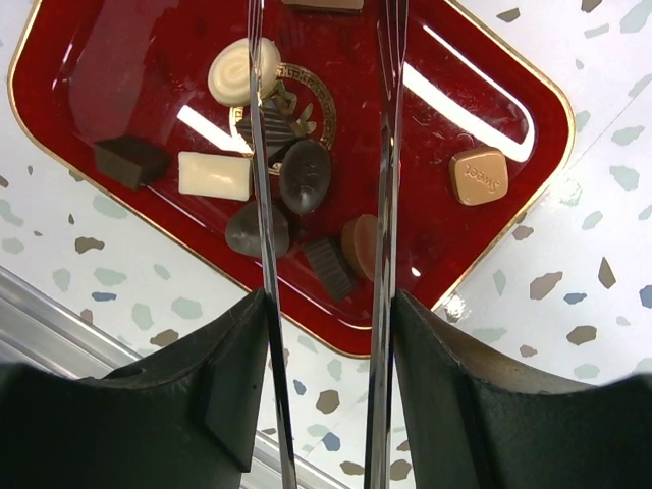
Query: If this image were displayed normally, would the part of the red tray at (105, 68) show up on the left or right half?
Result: left
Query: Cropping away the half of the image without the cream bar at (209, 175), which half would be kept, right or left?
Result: left
